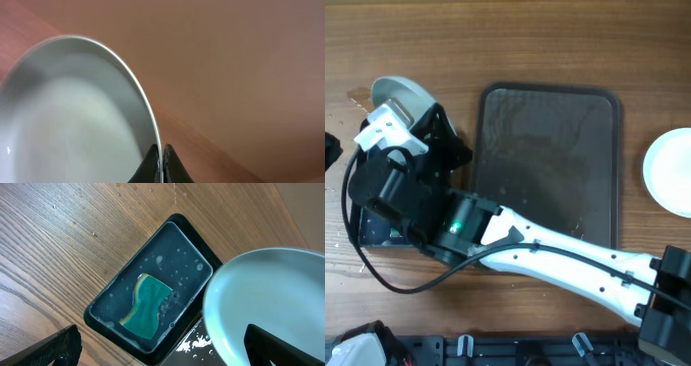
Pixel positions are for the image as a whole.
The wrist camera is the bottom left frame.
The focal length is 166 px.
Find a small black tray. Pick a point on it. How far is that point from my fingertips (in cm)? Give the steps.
Where the fingertips would meet: at (161, 333), depth ≈ 9.5 cm
Small black tray: at (101, 302), depth ≈ 31.7 cm
Ahead = object depth - fingertip depth = 31.7 - 9.5 = 22.2 cm
Right of the fingertips ≈ -11.7 cm
Down from the fingertips ≈ 2.0 cm
Straight-line distance = sqrt(ahead^2 + right^2 + down^2) = sqrt(22.2^2 + (-11.7)^2 + 2.0^2) = 25.2 cm
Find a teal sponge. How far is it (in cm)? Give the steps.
Pixel: (147, 306)
Edges: (134, 333), (157, 279)
Size in the image = sqrt((157 - 134)^2 + (333 - 279)^2) = 59 px
Physical size ≈ 12.4 cm
Depth = focal length * physical size / size in the image = 166 * 12.4 / 59 = 34.9 cm
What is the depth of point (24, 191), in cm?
26.0
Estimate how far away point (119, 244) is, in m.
0.322
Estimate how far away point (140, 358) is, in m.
0.355
